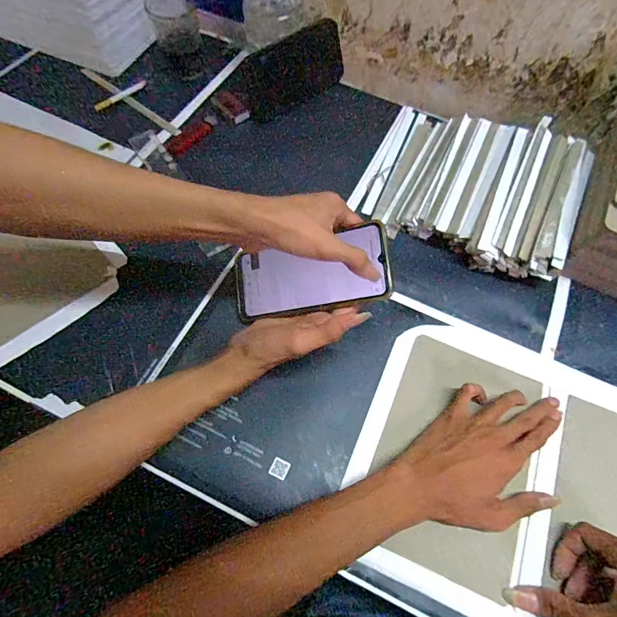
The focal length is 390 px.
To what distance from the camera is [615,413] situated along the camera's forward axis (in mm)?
396

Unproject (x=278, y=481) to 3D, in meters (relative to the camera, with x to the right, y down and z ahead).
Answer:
(-0.027, 0.162, 0.361)

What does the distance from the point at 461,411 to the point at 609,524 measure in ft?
0.531

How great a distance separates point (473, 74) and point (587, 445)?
55.3cm

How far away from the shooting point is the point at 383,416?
393mm

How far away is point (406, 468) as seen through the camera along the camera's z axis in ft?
1.088

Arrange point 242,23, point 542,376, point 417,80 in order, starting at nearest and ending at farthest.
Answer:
point 542,376 → point 242,23 → point 417,80

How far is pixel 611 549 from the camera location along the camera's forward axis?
0.296 metres

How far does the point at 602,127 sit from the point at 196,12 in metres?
0.628

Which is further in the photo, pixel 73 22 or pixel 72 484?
pixel 73 22

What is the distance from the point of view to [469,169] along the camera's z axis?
1.664ft

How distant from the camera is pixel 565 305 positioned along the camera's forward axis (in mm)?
450

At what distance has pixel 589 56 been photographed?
52.4cm

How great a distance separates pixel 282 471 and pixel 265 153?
41.7 centimetres

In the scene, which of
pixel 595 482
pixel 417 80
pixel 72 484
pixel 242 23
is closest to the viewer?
pixel 72 484

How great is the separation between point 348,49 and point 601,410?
64.3 cm

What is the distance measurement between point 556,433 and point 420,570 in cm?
19.4

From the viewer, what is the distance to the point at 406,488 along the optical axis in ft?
1.068

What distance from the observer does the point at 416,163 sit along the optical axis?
54.1 cm

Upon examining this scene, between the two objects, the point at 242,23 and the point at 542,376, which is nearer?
the point at 542,376

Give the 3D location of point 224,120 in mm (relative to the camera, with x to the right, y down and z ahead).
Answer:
(-117, -265, 561)

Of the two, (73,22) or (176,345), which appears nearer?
(176,345)

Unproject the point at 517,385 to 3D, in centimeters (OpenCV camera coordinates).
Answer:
(22.4, 8.3, 40.4)
